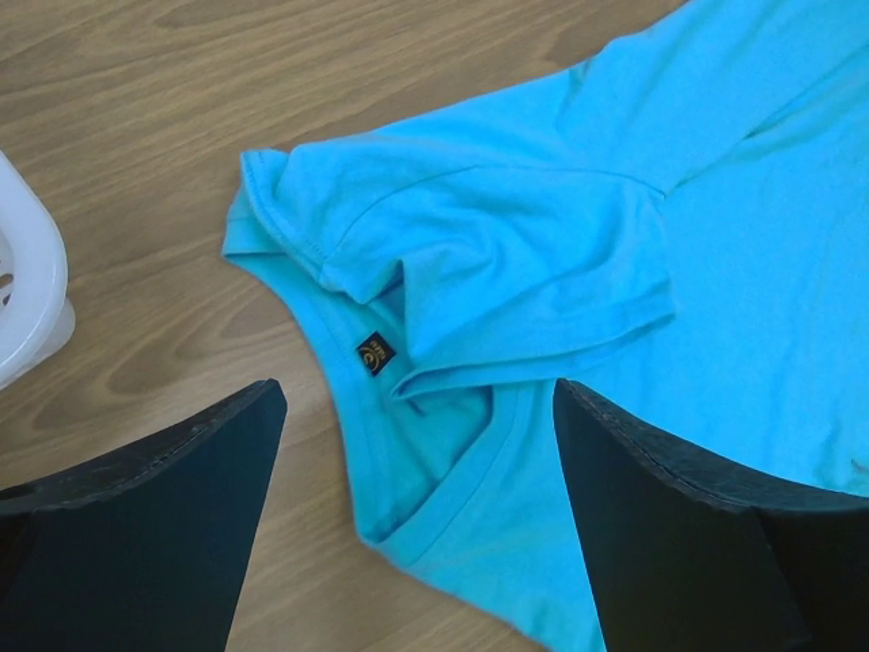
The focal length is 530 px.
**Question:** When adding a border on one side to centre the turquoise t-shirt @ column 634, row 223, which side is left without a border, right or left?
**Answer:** Left.

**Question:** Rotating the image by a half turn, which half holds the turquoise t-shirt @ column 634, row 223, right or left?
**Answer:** Left.

